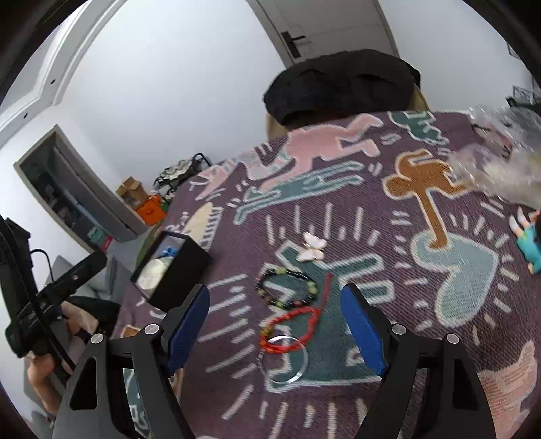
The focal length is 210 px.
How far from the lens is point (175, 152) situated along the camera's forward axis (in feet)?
5.944

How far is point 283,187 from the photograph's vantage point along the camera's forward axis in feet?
1.193

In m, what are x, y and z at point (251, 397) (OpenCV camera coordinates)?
(-0.022, 0.167, 0.161)

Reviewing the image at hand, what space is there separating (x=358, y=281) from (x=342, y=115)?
0.521 metres

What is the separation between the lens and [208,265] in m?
0.319

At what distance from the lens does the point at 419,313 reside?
14.7 centimetres

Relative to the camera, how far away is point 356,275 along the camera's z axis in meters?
0.205

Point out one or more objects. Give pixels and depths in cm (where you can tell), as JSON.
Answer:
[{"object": "red bracelet", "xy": [291, 329]}, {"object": "black box", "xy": [176, 274], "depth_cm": 27.1}]

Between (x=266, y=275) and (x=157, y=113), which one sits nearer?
(x=266, y=275)

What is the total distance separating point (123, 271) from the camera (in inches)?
50.74

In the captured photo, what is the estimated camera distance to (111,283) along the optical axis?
1150 millimetres

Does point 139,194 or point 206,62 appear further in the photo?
point 139,194

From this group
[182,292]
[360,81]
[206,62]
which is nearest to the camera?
[182,292]

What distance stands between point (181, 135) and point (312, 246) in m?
1.925

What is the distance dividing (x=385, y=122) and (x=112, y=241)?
13.187 ft

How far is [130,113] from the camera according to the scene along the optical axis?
1.444m

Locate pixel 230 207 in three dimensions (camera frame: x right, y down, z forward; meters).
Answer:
(-0.085, -0.048, 0.399)

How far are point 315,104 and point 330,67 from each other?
147mm
